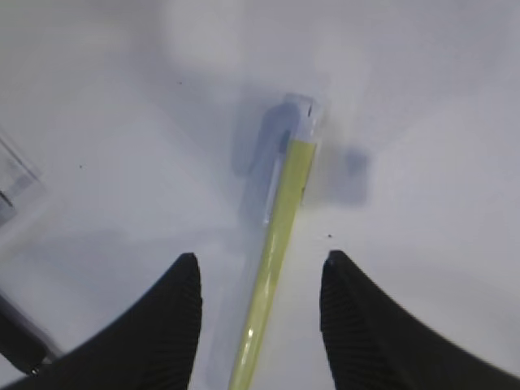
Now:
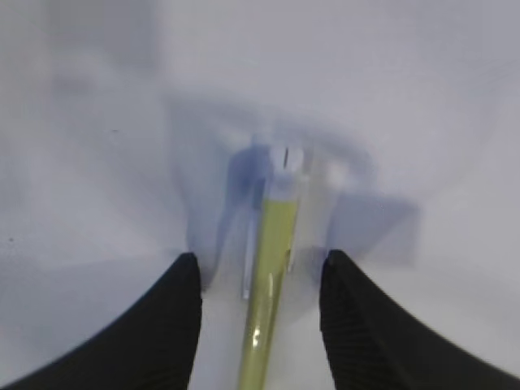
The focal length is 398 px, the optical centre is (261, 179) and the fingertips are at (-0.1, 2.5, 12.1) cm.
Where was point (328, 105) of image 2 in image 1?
[346, 71]
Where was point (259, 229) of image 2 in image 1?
[283, 166]
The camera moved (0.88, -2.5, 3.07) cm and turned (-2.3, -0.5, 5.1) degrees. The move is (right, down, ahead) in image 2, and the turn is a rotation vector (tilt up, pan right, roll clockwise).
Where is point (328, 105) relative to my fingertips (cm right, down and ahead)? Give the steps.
Same point in image 1: (346, 71)
Lens distortion: small
Without the rotation = (346, 71) rotated by (2.3, 0.5, -5.1) degrees = (340, 46)
Disparity in y = 46 − 105 = -59 px
Pixels from centre = 46 − 179 = -133 px
Depth = (focal length × move down − pixels from centre × move ahead) / disparity = (398 × (-2.5) − (-133) × 3.07) / (-59) = (-995 − (-408.31)) / (-59) = -586.69 / (-59) = 9.9 cm
Right of the camera = (x − centre x) × depth / focal length = (328 − 261) × 9.9 / 398 = 1.7 cm
Down from the camera = (y − centre y) × depth / focal length = (105 − 179) × 9.9 / 398 = -1.8 cm
Offset = (right, down, depth) − fingertips = (1.7, -1.8, 9.9) − (-0.1, 2.5, 12.1) = (1.8, -4.3, -2.2) cm
If I closed now, would that point be between the fingertips? no
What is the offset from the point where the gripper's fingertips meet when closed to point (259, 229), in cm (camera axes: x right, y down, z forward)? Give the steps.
Same point in image 1: (283, 166)
Lens distortion: small
Without the rotation = (283, 166) rotated by (2.3, 0.5, -5.1) degrees = (285, 148)
Disparity in y = 148 − 229 = -81 px
Pixels from centre = 148 − 179 = -31 px
Depth = (focal length × move down − pixels from centre × move ahead) / disparity = (398 × (-2.5) − (-31) × 3.07) / (-81) = (-995 − (-95.17)) / (-81) = -899.83 / (-81) = 11.1 cm
Right of the camera = (x − centre x) × depth / focal length = (259 − 261) × 11.1 / 398 = -0.1 cm
Down from the camera = (y − centre y) × depth / focal length = (229 − 179) × 11.1 / 398 = 1.4 cm
Offset = (right, down, depth) − fingertips = (-0.1, 1.4, 11.1) − (-0.1, 2.5, 12.1) = (0.0, -1.1, -1.0) cm
If I closed now, would that point be between the fingertips? maybe
